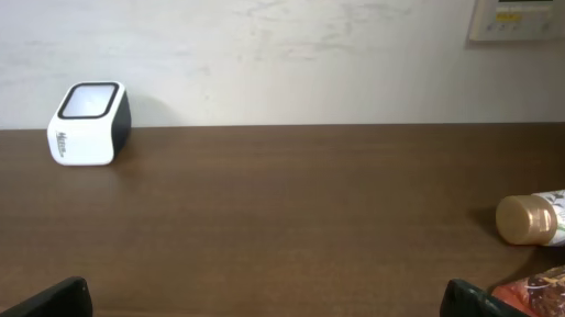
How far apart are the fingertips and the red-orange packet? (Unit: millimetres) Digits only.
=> 293
